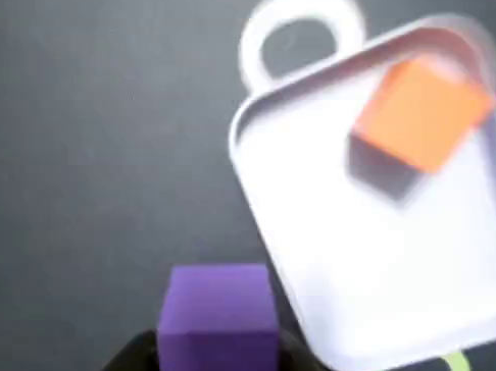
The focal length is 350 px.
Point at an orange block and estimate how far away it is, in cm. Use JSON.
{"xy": [423, 110], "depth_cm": 10.5}
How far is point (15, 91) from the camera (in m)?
0.146
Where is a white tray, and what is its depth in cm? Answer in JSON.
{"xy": [378, 278], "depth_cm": 14.5}
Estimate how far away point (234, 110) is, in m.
0.140
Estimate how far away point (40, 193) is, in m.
0.153
